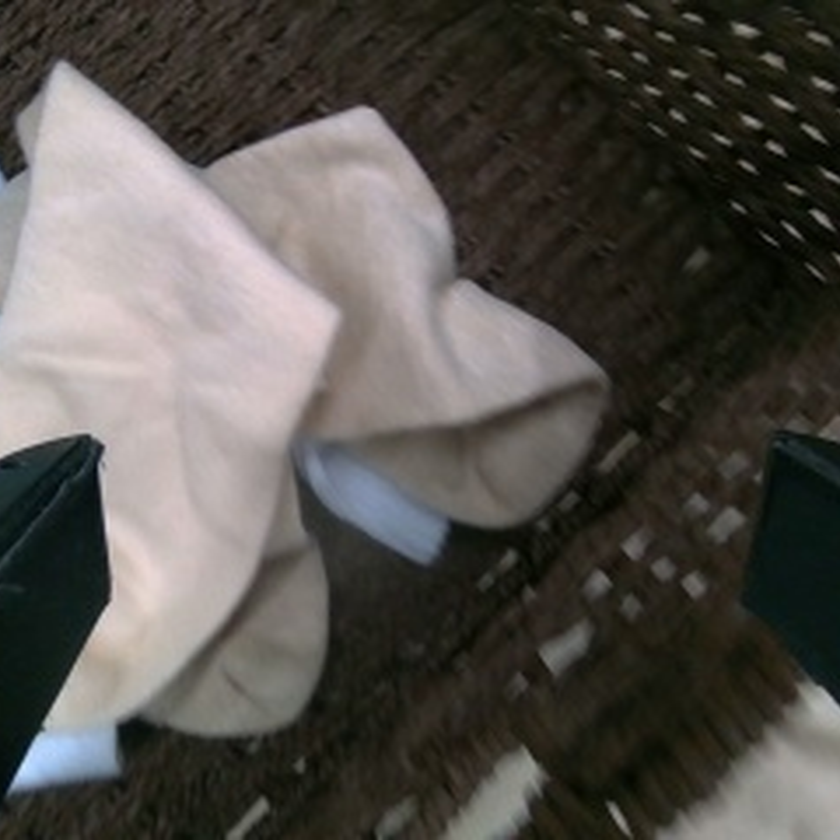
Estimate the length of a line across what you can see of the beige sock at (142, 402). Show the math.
Real size ≈ 12.5 cm
Edges: (131, 711), (152, 138)
Apparent size = √((152 - 131)² + (711 - 138)²) = 573 px
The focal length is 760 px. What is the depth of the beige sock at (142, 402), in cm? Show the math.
Distance = focal length × real size / apparent size = 760 × 12.5 / 573 = 16.6 cm
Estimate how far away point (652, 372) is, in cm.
22.3
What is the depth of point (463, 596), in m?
0.213
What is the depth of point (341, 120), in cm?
18.7
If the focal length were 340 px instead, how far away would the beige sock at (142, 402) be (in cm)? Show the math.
Distance = focal length × real size / apparent size = 340 × 12.5 / 573 = 7.4 cm
